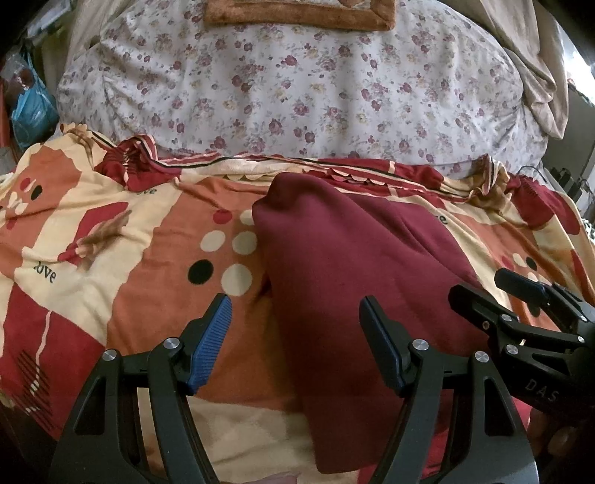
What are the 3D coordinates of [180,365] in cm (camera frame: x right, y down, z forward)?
(-4.0, 4.2, 6.4)

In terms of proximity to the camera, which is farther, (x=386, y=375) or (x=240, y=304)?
(x=240, y=304)

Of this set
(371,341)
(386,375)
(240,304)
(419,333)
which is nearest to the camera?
(386,375)

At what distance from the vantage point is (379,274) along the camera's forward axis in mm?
164

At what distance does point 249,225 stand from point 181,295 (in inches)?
4.85

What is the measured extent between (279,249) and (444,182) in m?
0.42

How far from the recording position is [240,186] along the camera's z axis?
360 mm

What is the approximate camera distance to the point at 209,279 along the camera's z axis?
218 mm

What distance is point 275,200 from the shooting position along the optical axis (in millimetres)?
230

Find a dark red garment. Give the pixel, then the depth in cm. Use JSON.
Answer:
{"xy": [345, 271], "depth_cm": 16.2}

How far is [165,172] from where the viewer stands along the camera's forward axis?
375mm

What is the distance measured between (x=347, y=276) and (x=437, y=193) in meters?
0.40

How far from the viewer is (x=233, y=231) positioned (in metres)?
0.28

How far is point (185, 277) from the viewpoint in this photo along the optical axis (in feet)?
0.71

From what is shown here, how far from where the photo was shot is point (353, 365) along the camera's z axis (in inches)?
4.79

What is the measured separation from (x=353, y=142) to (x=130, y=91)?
526 mm

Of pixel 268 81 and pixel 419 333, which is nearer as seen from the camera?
pixel 419 333

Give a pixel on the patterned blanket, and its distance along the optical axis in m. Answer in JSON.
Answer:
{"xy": [141, 260], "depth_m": 0.227}

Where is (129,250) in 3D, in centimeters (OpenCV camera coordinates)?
(-20.4, 0.8, 23.2)
